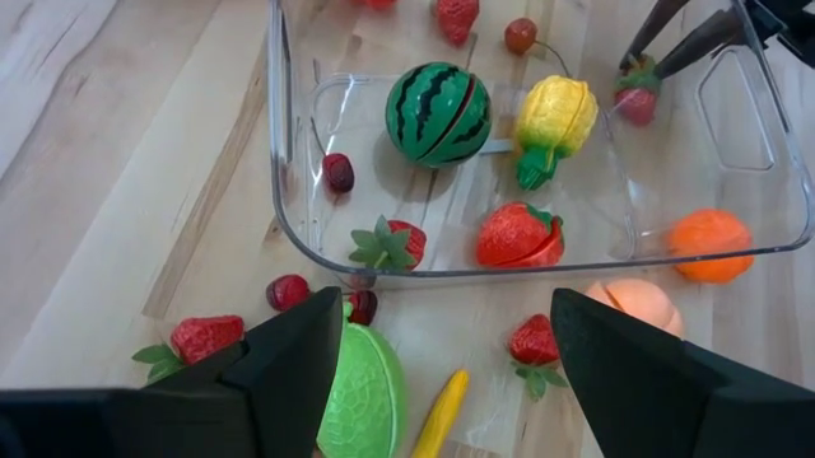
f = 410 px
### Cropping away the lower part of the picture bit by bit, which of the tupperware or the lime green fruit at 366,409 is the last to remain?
The tupperware

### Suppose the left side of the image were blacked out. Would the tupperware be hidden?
No

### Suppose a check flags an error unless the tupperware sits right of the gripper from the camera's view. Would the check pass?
Yes

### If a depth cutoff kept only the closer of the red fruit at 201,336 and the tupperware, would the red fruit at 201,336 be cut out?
No

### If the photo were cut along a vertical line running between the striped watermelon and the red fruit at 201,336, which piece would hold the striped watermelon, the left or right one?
Right

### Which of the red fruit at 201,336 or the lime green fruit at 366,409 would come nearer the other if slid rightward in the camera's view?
The red fruit

